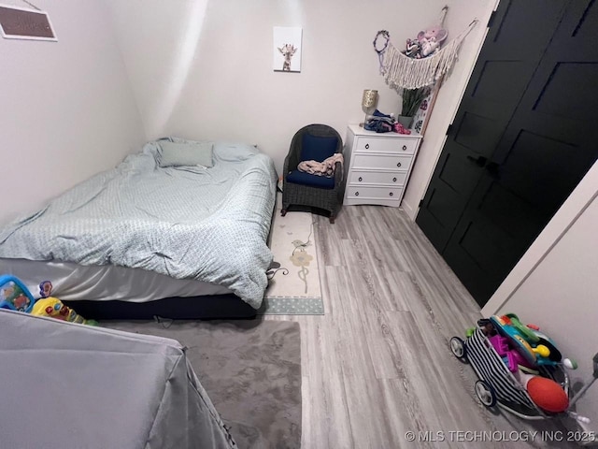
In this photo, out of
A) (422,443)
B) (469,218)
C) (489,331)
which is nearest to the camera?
(422,443)

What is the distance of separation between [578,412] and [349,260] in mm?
1412

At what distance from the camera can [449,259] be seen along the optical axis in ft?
6.82

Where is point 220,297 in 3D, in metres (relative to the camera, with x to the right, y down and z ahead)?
(-0.47, 0.44, 1.44)

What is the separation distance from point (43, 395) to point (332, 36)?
2.97 metres

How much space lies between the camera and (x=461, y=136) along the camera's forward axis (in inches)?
79.7

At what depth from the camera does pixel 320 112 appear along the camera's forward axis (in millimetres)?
2729

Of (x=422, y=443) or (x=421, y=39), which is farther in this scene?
(x=421, y=39)

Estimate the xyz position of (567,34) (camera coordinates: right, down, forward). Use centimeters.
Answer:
(140, -99, 126)

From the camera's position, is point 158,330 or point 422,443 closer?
point 422,443

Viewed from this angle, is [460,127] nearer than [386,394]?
No

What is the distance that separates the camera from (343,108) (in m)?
2.71

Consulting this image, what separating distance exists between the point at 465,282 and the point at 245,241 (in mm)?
1721

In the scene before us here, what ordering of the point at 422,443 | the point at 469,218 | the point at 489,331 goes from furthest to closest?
1. the point at 469,218
2. the point at 489,331
3. the point at 422,443

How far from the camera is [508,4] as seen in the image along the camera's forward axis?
1.61 meters

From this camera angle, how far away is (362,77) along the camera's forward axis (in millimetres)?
2541

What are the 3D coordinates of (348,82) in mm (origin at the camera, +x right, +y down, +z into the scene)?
(521, -1503, 2572)

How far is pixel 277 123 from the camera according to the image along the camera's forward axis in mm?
2797

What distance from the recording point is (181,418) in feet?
1.81

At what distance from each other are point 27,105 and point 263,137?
6.21ft

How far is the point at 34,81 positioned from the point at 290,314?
2252 millimetres

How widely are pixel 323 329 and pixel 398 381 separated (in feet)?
1.57

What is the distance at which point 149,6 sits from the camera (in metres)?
2.22
